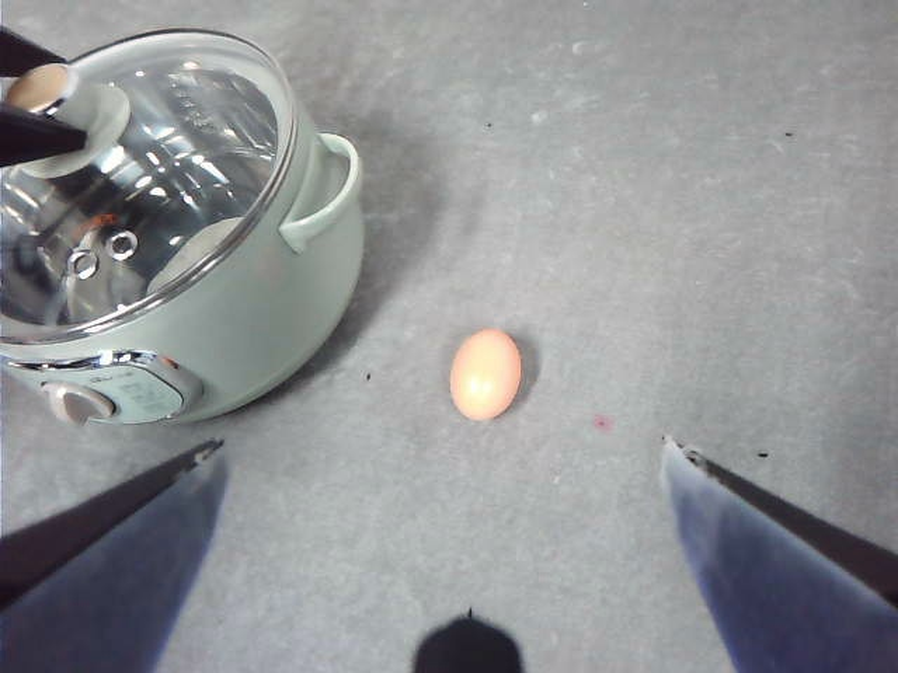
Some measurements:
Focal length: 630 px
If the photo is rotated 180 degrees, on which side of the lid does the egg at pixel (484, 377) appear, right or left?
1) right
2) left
2
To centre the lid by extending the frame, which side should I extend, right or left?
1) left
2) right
1
